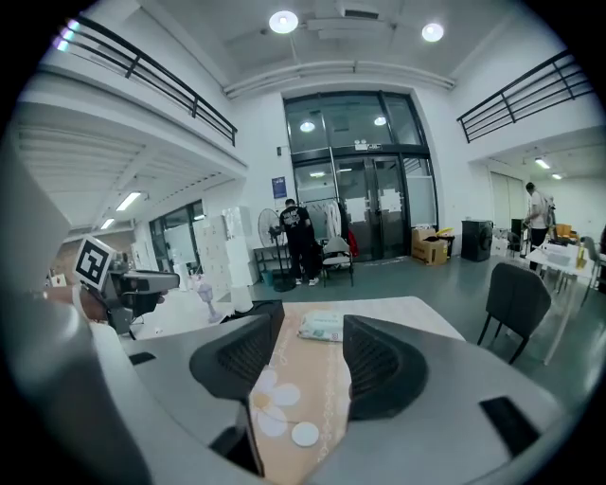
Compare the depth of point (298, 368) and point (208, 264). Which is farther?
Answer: point (208, 264)
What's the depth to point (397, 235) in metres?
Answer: 3.16
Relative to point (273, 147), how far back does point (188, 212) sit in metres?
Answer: 0.92
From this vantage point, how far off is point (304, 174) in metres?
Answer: 3.14
